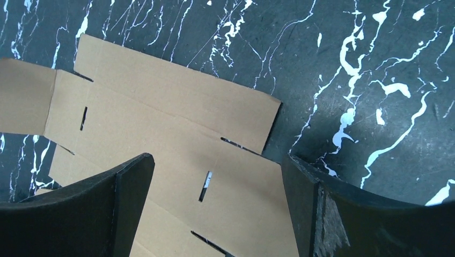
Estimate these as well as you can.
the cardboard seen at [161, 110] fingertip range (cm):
10.4
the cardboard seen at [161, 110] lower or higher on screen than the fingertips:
higher
